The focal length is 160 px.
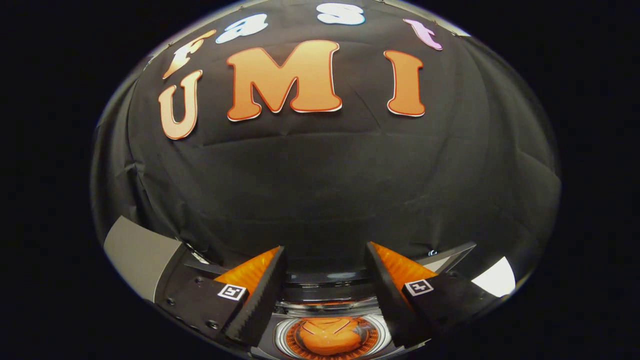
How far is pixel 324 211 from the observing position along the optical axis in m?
0.624

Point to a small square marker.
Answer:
[232,291]

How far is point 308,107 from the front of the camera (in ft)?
1.411

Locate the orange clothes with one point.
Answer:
[330, 336]

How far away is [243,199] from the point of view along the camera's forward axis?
0.583 metres

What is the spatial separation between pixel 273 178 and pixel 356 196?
31.4 cm

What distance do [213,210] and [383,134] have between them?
0.804 metres

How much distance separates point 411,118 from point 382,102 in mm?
130

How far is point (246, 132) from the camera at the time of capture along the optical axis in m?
0.456

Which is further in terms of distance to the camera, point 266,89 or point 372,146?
point 372,146

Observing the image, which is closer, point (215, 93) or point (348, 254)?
point (215, 93)

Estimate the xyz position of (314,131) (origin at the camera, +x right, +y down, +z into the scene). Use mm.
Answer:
(-32, -184, 473)

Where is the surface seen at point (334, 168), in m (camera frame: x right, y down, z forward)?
(0.033, -0.056, 0.541)

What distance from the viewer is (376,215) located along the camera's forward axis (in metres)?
0.657

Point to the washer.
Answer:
(330,299)

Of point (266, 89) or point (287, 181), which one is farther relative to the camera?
point (287, 181)

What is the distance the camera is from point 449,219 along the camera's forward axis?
28.98 inches

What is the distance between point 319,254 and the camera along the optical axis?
758 mm

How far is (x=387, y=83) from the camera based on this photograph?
1.307 feet

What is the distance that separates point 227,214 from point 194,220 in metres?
0.296
